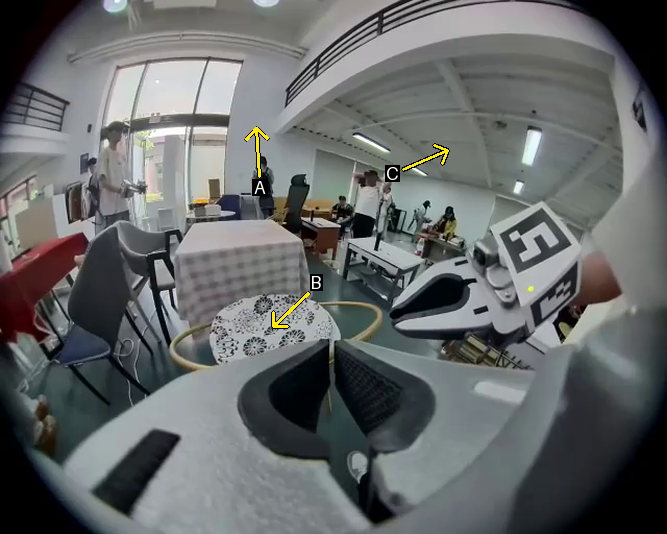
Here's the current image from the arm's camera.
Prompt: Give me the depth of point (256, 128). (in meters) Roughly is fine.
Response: 3.0 m.

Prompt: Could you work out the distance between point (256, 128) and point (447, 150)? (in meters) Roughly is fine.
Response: 4.8 m.

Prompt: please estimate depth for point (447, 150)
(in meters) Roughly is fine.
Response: 2.9 m.

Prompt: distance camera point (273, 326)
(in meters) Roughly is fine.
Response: 0.5 m.

